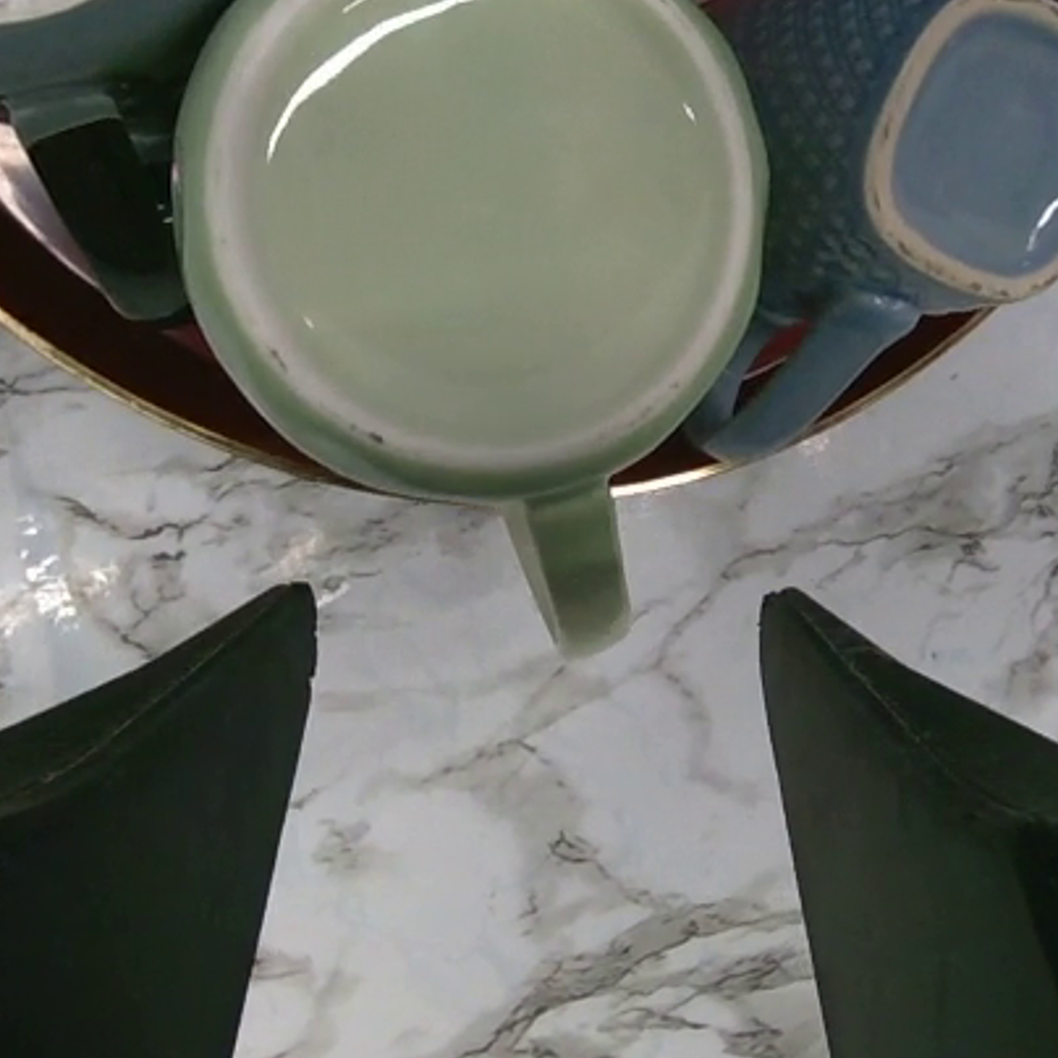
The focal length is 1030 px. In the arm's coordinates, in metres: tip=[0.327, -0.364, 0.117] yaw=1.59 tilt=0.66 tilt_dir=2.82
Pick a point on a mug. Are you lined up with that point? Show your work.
Mug: at (475, 171)
Where the gripper would land, going straight down: (513, 579)
Offset right in the image ≈ -0.007 m
Offset up in the image ≈ 0.061 m
Image right, in the arm's axes = (cos(yaw), sin(yaw)) = (cos(1.59), sin(1.59)) = (-0.019, 1.000)
Image up, in the arm's axes = (-sin(yaw), cos(yaw)) = (-1.000, -0.019)
Move = offset right × image right + offset up × image up = -0.007 × (-0.019, 1.000) + 0.061 × (-1.000, -0.019) = (-0.061, -0.008) m
New position = tip + move = (0.327, -0.364) + (-0.061, -0.008) = (0.266, -0.372) m
Distance to move = √((-0.061)² + (-0.008)²) = 0.062 m
Lined up (within 0.02 m)? 0.062 ≥ 0.02, so no
